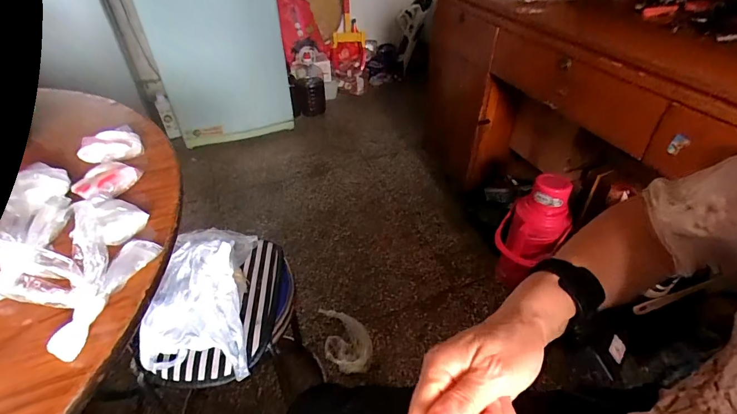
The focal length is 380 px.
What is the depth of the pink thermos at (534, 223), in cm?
118.6
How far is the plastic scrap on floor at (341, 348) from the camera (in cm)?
114.5
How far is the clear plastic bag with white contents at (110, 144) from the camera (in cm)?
49.7
